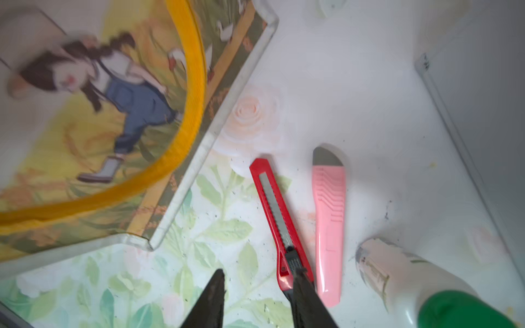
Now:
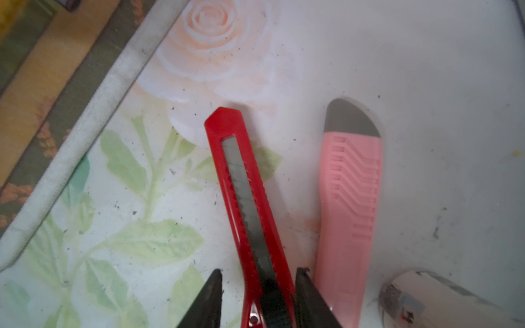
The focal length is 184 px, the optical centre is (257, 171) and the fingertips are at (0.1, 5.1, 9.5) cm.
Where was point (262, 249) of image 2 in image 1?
[285, 231]
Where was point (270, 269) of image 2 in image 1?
[290, 241]
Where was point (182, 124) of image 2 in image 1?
[237, 167]
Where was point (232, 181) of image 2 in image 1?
[265, 196]
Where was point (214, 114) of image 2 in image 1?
[254, 162]
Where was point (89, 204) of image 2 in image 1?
[193, 213]
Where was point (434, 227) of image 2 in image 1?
[385, 212]
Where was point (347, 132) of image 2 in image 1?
[323, 165]
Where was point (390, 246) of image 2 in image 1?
[359, 225]
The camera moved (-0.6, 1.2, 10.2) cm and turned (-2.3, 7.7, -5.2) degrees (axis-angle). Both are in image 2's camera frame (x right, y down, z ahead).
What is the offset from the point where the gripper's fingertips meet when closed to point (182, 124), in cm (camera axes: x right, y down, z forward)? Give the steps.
Same point in image 1: (237, 167)
Lens distortion: small
Without the rotation = (237, 167) rotated by (2.3, -7.7, 5.2) degrees = (212, 156)
Parallax in y = 156 - 124 = 32 px
Pixels from centre = 156 - 171 = -15 px
Depth = (focal length * move down - pixels from centre * move ahead) / parallax = (184 * 1.2 - (-15) * 10.2) / 32 = (220.8 - (-153)) / 32 = 373.8 / 32 = 11.7 cm
Right of the camera: about -4.8 cm
Down from the camera: about -2.8 cm
From the fingertips = (right, down, depth) - fingertips = (-4.8, -2.8, 11.7) - (0.1, 5.1, 9.5) = (-4.9, -7.9, 2.2) cm
Between the fingers? no
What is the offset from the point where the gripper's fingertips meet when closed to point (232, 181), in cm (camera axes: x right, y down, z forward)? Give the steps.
Same point in image 1: (265, 196)
Lens distortion: small
Without the rotation = (265, 196) rotated by (2.3, -7.7, 5.2) degrees = (238, 188)
Parallax in y = 188 - 181 = 7 px, too small to triangulate
Estimated depth: about 10.7 cm
Right of the camera = (x - centre x) * depth / focal length = (232 - 257) * 10.7 / 184 = -1.5 cm
Down from the camera = (y - centre y) * depth / focal length = (181 - 171) * 10.7 / 184 = 0.6 cm
From the fingertips = (right, down, depth) - fingertips = (-1.5, 0.6, 10.7) - (0.1, 5.1, 9.5) = (-1.6, -4.5, 1.2) cm
Between the fingers? no
